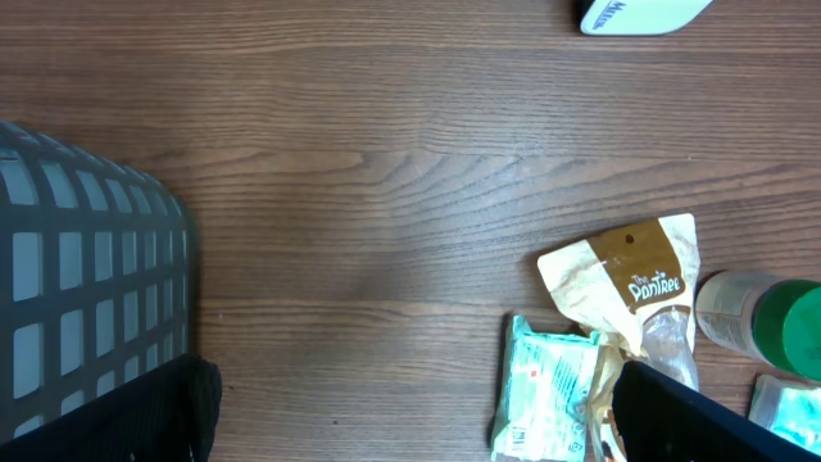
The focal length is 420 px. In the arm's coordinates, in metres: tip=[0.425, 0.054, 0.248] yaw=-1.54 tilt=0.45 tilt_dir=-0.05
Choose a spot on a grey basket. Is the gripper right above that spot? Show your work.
Grey basket: pixel (98, 239)
Where the gripper would land: (398, 271)
Gap right in the picture ≈ -0.146 m
Gap up in the picture ≈ 0.029 m
Picture right, in the arm's axes = (cos(yaw), sin(yaw)) = (cos(-1.54), sin(-1.54)) = (0.031, -1.000)
Picture up, in the arm's axes = (-sin(yaw), cos(yaw)) = (1.000, 0.031)
Move = gap right × picture right + gap up × picture up = -0.146 × (0.031, -1.000) + 0.029 × (1.000, 0.031) = (0.024, 0.147) m
New position = tip + move = (0.425, 0.054) + (0.024, 0.147) = (0.449, 0.201) m
Length of the move = √(0.024² + 0.147²) = 0.149 m
Lined up (within 0.02 m)? 0.149 ≥ 0.02, so no
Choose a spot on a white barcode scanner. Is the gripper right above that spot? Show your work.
White barcode scanner: pixel (599, 18)
Where the gripper would land: (398, 271)
Gap right in the picture ≈ 0.152 m
Gap up in the picture ≈ 0.199 m
Picture right, in the arm's axes = (cos(yaw), sin(yaw)) = (cos(-1.54), sin(-1.54)) = (0.031, -1.000)
Picture up, in the arm's axes = (-sin(yaw), cos(yaw)) = (1.000, 0.031)
Move = gap right × picture right + gap up × picture up = 0.152 × (0.031, -1.000) + 0.199 × (1.000, 0.031) = (0.204, -0.146) m
New position = tip + move = (0.425, 0.054) + (0.204, -0.146) = (0.629, -0.092) m
Length of the move = √(0.204² + (-0.146)²) = 0.251 m
Lined up (within 0.02 m)? 0.251 ≥ 0.02, so no
